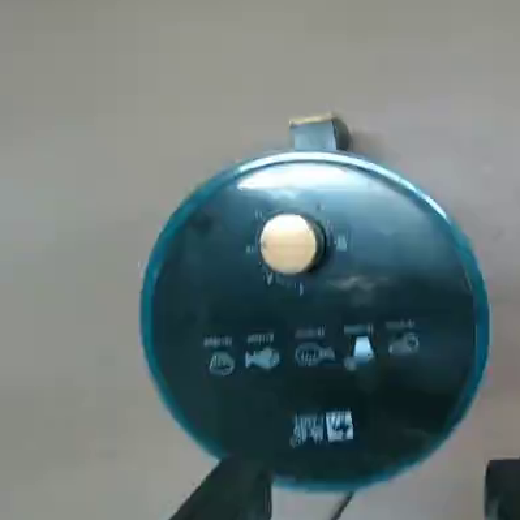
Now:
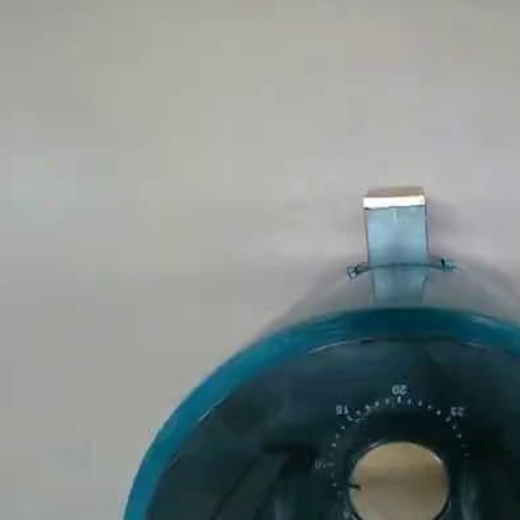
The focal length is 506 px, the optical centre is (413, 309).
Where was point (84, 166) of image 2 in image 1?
[90, 134]
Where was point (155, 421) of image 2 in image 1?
hidden
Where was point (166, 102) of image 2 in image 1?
[147, 77]
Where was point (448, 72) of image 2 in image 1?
[360, 30]
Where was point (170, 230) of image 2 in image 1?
[161, 178]
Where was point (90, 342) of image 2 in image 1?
[109, 273]
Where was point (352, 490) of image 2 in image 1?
[262, 248]
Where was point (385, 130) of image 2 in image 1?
[317, 82]
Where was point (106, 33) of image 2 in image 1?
[95, 28]
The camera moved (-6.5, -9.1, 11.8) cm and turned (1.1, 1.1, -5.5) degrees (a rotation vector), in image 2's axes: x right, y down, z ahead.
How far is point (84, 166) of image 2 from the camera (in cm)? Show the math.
Same point in image 1: (90, 134)
Lens distortion: small
Corrected for the turn = (90, 134) rotated by (-1.1, -1.1, 5.5) degrees = (97, 112)
Disparity in y = 112 - 166 = -54 px
Pixels from centre = 112 - 309 = -197 px
Depth = (focal length * move down - pixels from centre * move ahead) / disparity = (506 * (-9.1) - (-197) * 11.8) / (-54) = (-4604.6 - (-2324.6)) / (-54) = -2280 / (-54) = 42.2 cm
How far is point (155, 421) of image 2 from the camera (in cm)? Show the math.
Same point in image 1: hidden, so can't triangulate
Depth by eye ≈ 44.8 cm
